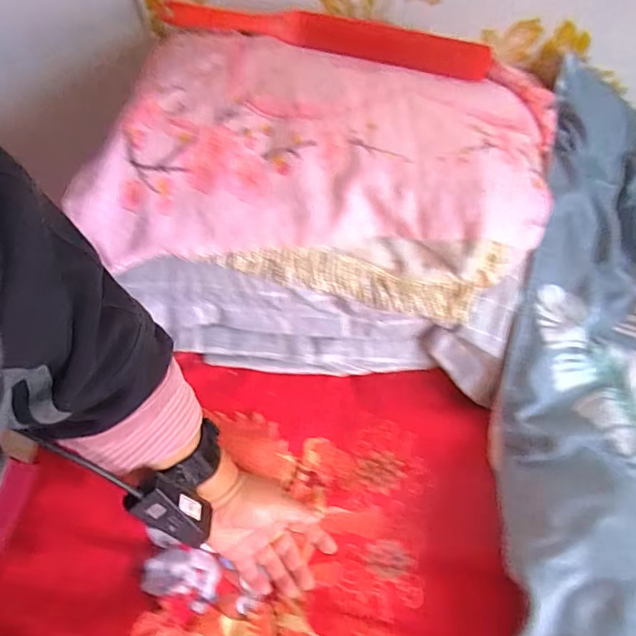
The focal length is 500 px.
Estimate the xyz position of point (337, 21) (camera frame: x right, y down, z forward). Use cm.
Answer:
(1.9, -30.0, 50.8)

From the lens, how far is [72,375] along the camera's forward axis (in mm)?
307

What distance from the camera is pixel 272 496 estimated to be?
1.513ft

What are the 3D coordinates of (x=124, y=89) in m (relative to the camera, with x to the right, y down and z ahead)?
(-0.283, -0.333, 0.735)

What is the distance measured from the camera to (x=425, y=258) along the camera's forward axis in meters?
0.495

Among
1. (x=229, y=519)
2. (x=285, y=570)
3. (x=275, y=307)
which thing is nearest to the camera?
(x=229, y=519)

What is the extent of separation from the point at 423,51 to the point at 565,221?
0.242m

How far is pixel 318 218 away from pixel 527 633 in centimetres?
40.8

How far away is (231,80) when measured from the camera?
511 mm

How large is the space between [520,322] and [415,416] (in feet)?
0.496

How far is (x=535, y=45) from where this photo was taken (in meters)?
0.586

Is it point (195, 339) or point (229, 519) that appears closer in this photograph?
point (229, 519)

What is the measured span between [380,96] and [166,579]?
49.1cm

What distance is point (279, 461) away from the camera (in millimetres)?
525

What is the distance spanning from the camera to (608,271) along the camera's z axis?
22.94 inches

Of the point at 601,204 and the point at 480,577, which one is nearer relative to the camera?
the point at 480,577

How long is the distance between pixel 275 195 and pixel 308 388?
0.219 m

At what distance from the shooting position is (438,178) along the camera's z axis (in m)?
0.459

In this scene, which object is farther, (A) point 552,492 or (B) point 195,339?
(B) point 195,339

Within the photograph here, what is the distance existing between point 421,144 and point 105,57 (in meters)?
0.509

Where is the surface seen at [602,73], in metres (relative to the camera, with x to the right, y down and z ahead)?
(0.336, -0.289, 0.595)

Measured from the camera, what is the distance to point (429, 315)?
1.704ft

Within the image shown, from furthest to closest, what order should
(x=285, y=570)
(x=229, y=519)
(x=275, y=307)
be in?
(x=275, y=307)
(x=285, y=570)
(x=229, y=519)
